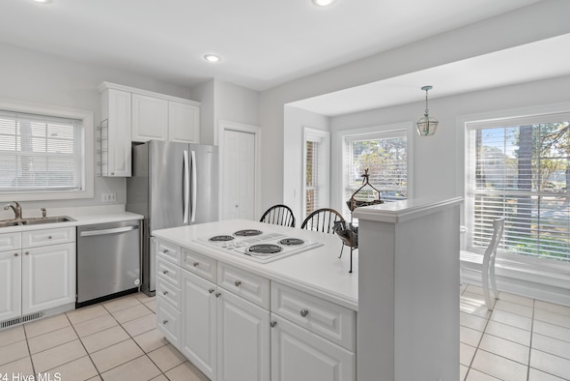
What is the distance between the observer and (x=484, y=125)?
366 centimetres

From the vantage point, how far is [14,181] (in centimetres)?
302

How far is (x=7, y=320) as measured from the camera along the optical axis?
2.55m

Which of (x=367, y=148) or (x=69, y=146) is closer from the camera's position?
(x=69, y=146)

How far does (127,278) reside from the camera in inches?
128

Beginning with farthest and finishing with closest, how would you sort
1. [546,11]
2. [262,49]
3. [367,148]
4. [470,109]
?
[367,148]
[470,109]
[262,49]
[546,11]

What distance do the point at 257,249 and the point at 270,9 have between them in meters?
1.99

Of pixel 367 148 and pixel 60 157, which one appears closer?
pixel 60 157

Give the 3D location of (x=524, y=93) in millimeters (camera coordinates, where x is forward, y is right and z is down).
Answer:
(3327, 2778, -1130)

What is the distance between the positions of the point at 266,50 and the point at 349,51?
92 cm

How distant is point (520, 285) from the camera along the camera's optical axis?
11.0ft

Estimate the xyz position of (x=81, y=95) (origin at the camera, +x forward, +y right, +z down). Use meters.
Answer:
(3.40, -2.46, -1.15)

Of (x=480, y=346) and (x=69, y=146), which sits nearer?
(x=480, y=346)

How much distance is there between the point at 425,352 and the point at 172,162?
10.1ft

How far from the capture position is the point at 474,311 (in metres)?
2.94

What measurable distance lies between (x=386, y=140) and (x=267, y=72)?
2.18 meters

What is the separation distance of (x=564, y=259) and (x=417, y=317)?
10.9ft

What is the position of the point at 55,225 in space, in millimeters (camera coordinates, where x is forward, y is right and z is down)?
(2775, -2266, 347)

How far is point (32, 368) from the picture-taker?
2020 millimetres

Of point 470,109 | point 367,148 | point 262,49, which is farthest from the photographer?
point 367,148

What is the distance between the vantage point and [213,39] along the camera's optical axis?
2.89m

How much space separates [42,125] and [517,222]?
18.8 ft

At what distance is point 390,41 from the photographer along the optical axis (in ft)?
9.48
